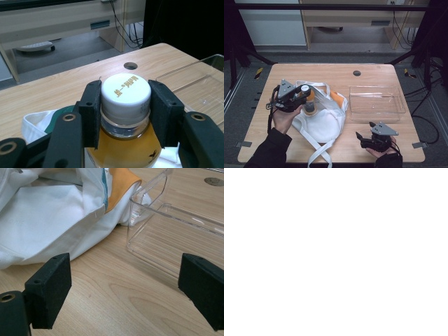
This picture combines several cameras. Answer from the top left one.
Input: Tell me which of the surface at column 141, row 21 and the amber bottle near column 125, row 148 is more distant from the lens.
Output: The surface at column 141, row 21
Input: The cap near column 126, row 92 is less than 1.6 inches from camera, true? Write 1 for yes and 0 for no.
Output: 0
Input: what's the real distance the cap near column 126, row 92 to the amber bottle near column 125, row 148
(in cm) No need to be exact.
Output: About 3 centimetres
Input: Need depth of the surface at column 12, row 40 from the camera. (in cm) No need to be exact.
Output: About 122 centimetres
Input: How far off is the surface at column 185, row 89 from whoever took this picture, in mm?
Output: About 451 millimetres
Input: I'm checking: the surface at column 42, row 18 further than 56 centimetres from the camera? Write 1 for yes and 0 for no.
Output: 1
